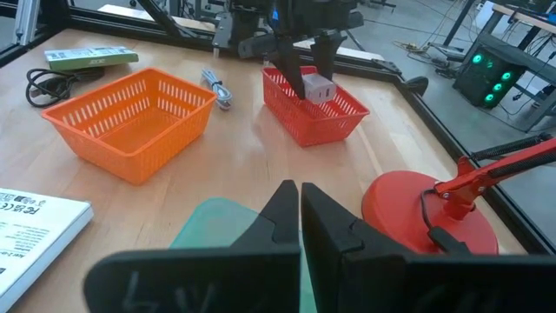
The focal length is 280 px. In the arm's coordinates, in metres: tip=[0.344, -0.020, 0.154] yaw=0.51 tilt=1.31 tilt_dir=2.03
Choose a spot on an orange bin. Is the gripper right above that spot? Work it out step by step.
Orange bin: pixel (126, 125)
Going straight down, the gripper lands: below the picture
Offset right in the picture: about -0.184 m
Offset up in the picture: about 0.243 m
Picture right, in the arm's axes = (cos(yaw), sin(yaw)) = (cos(0.51), sin(0.51)) = (0.873, 0.488)
Picture up, in the arm's axes = (-sin(yaw), cos(yaw)) = (-0.488, 0.873)
Move = offset right * picture right + offset up * picture up = -0.184 * (0.873, 0.488) + 0.243 * (-0.488, 0.873) = (-0.279, 0.122) m
Target = tip + move = (0.344, -0.020) + (-0.279, 0.122) = (0.065, 0.102) m
Length of the move = sqrt((-0.279)^2 + 0.122^2) = 0.305 m
Lined up (within 0.02 m)? 0.305 >= 0.02, so no
